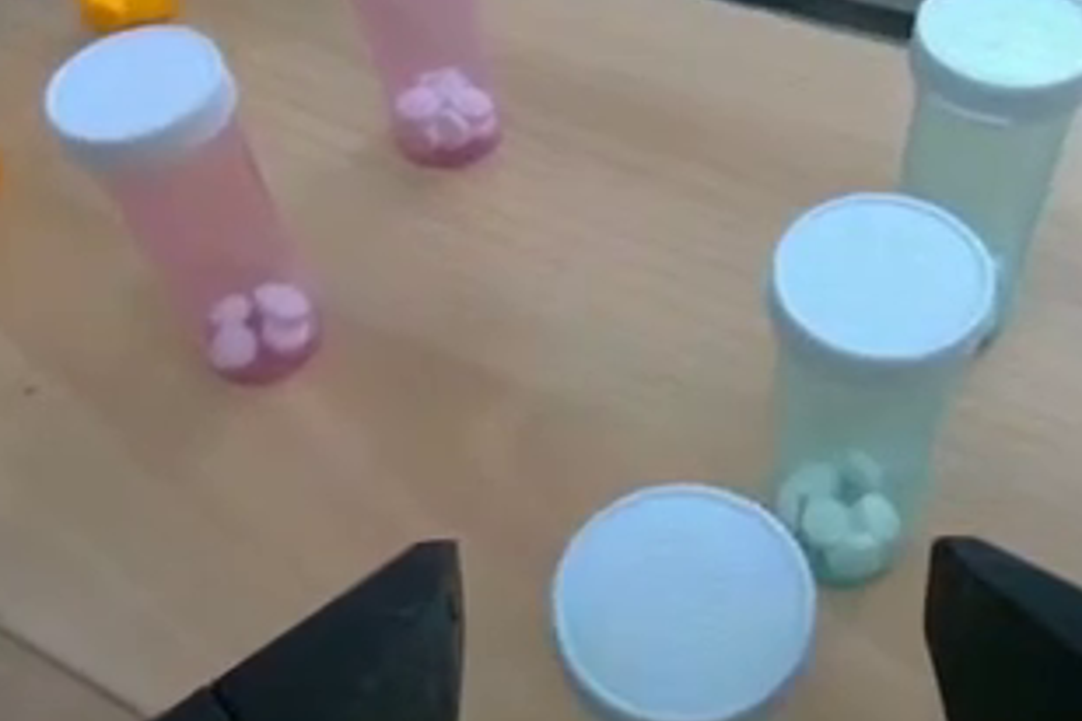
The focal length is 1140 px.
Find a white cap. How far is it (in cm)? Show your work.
Pixel: (681, 579)
Edges: (555, 609), (814, 609)
Size in pixels = 814 − 555 = 259 px
Real size ≈ 2.5 cm
Depth = focal length × real size / size in pixels = 1140 × 2.5 / 259 = 11.0 cm
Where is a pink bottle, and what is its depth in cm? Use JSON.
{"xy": [145, 124], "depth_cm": 16.1}
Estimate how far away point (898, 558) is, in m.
0.18
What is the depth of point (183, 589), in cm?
18.5
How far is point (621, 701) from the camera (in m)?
0.10
